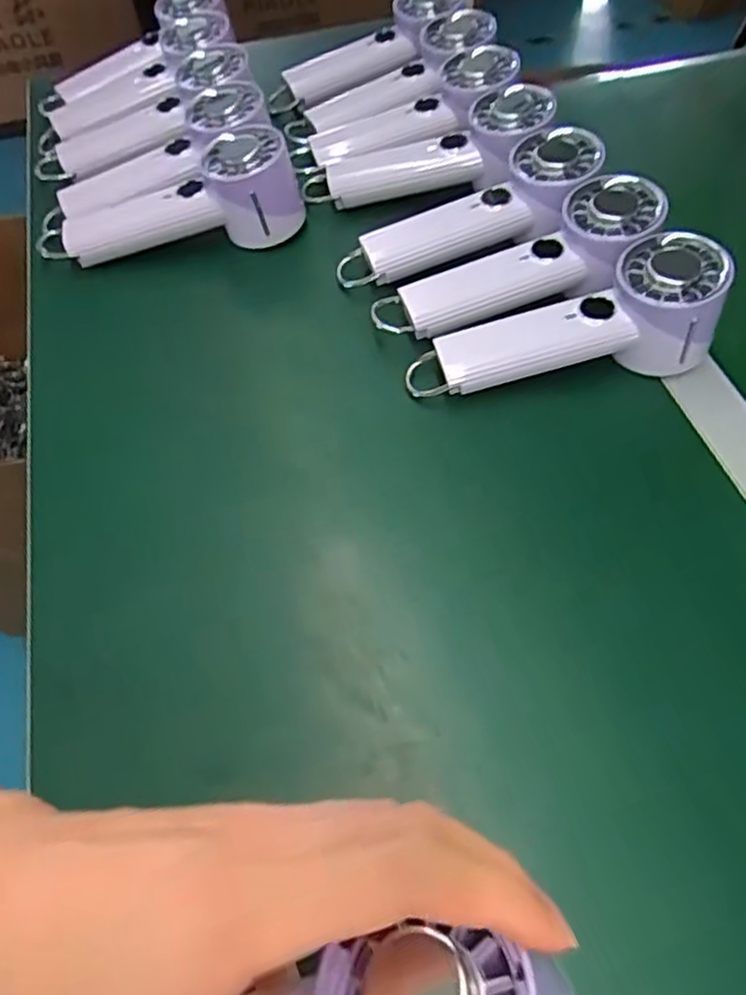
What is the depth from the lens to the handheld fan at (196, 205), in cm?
48.7
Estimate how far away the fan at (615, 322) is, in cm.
42.0
